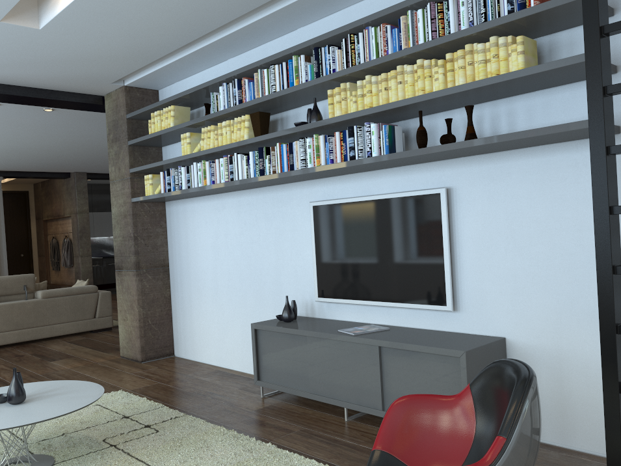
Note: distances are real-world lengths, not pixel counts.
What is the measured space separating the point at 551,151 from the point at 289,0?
2191mm

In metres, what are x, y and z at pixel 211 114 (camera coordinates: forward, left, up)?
(5.06, 0.87, 1.03)

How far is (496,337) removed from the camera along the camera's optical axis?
355 centimetres

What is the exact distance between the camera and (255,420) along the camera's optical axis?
411cm

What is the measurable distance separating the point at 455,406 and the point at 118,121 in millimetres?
5278

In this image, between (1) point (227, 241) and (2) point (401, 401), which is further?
(1) point (227, 241)

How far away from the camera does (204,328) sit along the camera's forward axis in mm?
6041

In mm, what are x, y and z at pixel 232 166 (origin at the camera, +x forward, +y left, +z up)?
(4954, 668, 565)

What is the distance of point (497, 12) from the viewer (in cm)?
309

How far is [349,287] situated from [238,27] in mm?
2286

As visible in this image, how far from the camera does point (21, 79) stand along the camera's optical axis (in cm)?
579

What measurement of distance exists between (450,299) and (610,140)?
1493mm

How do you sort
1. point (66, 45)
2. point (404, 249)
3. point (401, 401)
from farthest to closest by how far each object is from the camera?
1. point (66, 45)
2. point (404, 249)
3. point (401, 401)

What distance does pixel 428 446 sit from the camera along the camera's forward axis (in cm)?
224

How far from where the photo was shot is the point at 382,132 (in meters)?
3.71

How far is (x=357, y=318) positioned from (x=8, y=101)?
4543 mm

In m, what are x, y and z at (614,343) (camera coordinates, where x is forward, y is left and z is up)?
(2.56, -1.36, -0.49)

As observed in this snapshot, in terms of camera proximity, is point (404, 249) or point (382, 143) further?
point (404, 249)

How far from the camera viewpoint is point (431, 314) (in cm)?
393

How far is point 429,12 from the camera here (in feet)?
11.2

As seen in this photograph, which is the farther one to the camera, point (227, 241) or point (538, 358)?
point (227, 241)

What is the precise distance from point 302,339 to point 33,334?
5255 millimetres

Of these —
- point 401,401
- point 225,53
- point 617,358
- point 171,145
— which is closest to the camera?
point 401,401
